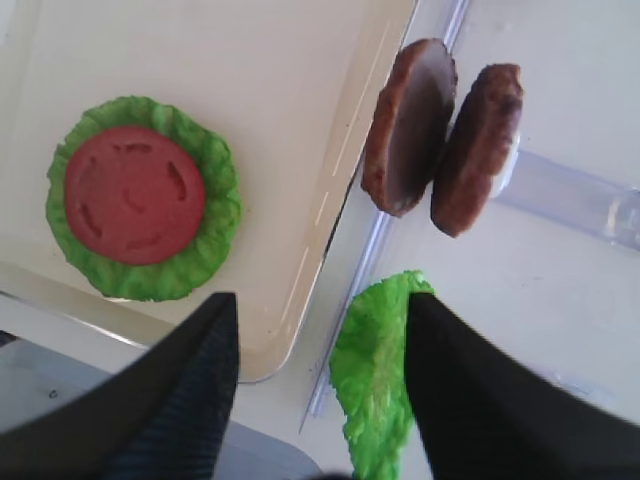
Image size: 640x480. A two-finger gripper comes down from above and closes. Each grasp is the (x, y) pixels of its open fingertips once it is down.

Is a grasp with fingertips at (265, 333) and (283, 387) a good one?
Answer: Yes

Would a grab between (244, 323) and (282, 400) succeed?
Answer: Yes

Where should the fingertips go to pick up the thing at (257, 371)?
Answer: [[257, 330], [280, 391]]

